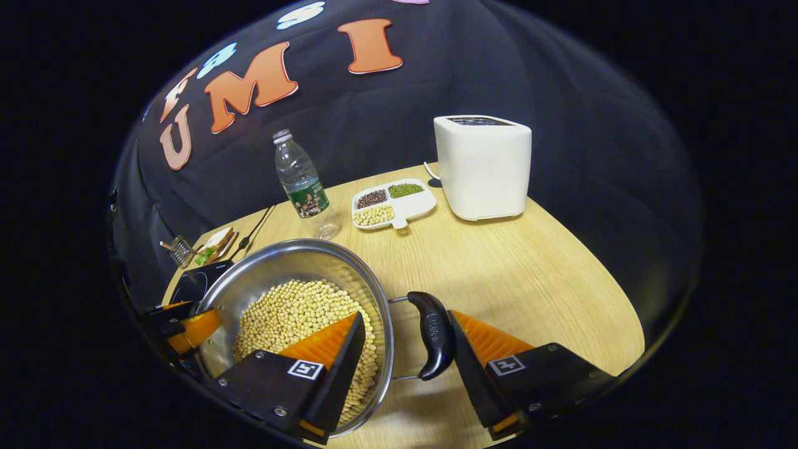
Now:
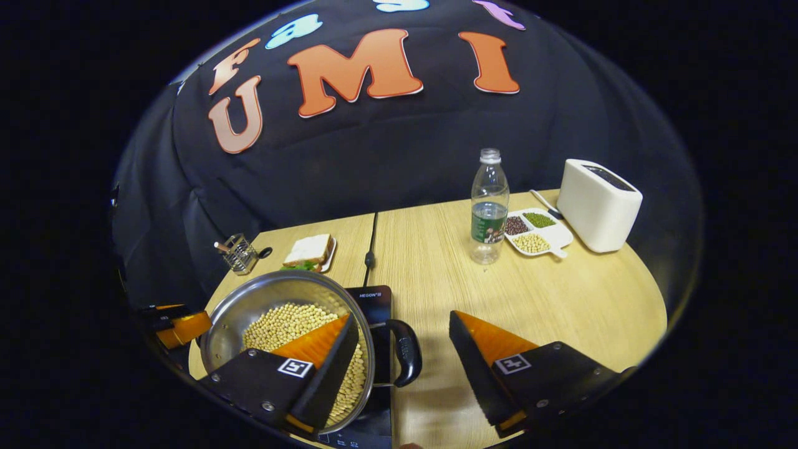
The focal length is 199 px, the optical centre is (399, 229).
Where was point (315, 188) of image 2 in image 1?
[232, 189]
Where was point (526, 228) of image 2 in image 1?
[383, 200]
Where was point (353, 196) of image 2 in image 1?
[259, 192]
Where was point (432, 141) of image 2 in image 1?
[312, 132]
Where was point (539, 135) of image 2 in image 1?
[435, 103]
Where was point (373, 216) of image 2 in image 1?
[272, 207]
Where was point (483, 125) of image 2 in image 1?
[362, 106]
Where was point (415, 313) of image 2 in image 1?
hidden
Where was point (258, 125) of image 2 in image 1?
[188, 144]
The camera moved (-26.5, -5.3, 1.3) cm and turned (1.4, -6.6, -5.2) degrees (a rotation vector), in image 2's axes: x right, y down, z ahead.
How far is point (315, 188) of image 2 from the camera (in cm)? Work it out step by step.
Match in image 1: (232, 189)
Lens distortion: too large to triangulate
Estimated depth ≈ 58.7 cm
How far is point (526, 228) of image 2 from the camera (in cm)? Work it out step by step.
Match in image 1: (383, 200)
Lens distortion: too large to triangulate
Estimated depth ≈ 37.1 cm
